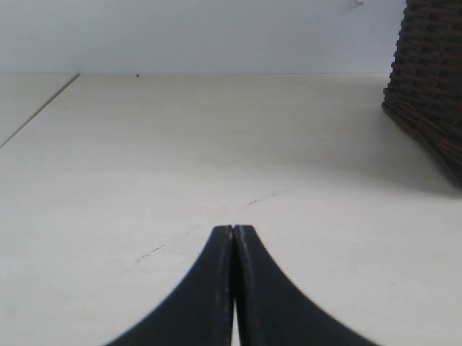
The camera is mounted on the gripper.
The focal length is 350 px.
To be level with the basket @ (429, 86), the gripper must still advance 32.8cm.
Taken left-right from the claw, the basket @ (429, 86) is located 23.5cm to the right.
